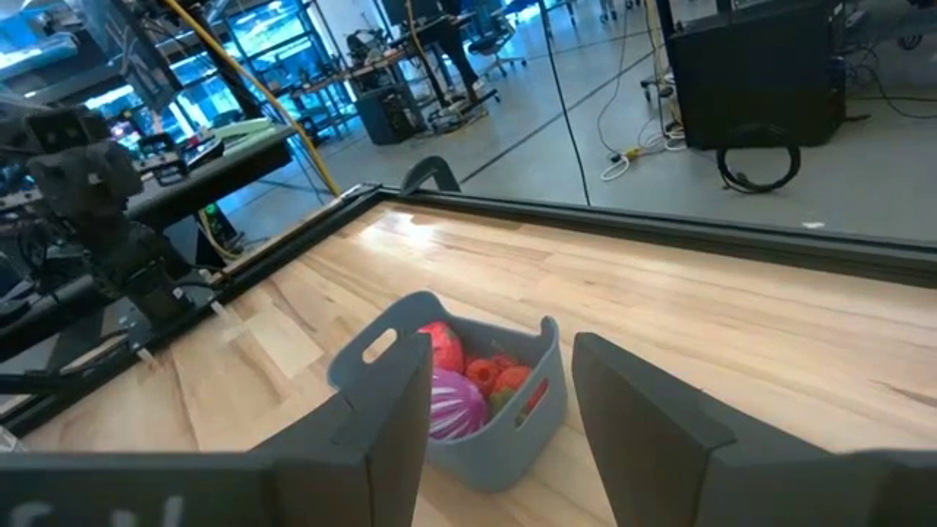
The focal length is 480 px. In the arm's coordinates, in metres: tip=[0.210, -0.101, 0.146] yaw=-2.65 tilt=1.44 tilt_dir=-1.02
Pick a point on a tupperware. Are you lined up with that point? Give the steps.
Tupperware: pixel (507, 425)
Where the gripper would land if it went straight down: below the image
Gap right in the image ≈ -0.039 m
Gap up in the image ≈ 0.087 m
Image right, in the arm's axes = (cos(yaw), sin(yaw)) = (cos(-2.65), sin(-2.65)) = (-0.882, -0.472)
Image up, in the arm's axes = (-sin(yaw), cos(yaw)) = (0.472, -0.882)
Move = gap right × image right + gap up × image up = -0.039 × (-0.882, -0.472) + 0.087 × (0.472, -0.882) = (0.075, -0.058) m
New position = tip + move = (0.210, -0.101) + (0.075, -0.058) = (0.285, -0.159) m
Length of the move = √(0.075² + (-0.058)²) = 0.095 m
Lined up (within 0.02 m)? 0.095 ≥ 0.02, so no
